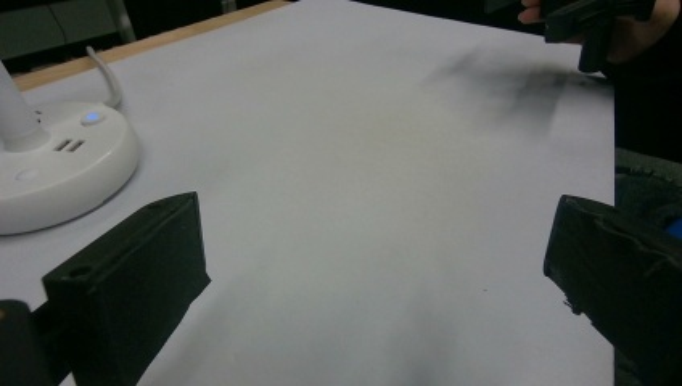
- distance camera to the spot at pixel x=301, y=316 (centimetres): 17.5
- camera distance the spot at pixel x=393, y=20 minus the spot at pixel x=419, y=254 (centimetres): 35.5
- distance from camera to the spot at pixel x=94, y=78 (centimetres): 36.6
- camera proximity the spot at pixel x=636, y=340 vs the spot at pixel x=427, y=264: spot at pixel x=636, y=340
